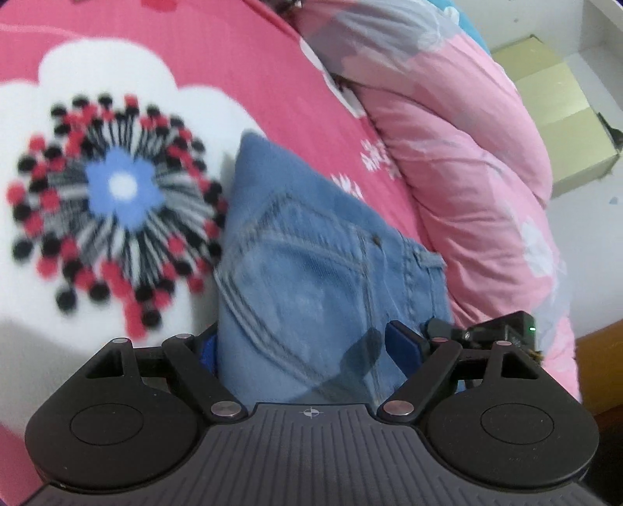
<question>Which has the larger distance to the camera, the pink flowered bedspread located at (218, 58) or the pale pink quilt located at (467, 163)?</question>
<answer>the pale pink quilt</answer>
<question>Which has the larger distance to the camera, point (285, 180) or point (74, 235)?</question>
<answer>point (285, 180)</answer>
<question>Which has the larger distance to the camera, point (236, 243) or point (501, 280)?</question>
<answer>point (501, 280)</answer>
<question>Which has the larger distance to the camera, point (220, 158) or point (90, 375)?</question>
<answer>point (220, 158)</answer>
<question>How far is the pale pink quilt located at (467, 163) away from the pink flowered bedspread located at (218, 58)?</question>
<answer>about 14.5 in</answer>
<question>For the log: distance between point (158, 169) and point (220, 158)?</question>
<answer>about 1.9 in</answer>
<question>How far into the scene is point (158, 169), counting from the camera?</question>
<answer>about 5.5 in</answer>
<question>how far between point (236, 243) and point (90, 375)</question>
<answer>about 3.5 in</answer>
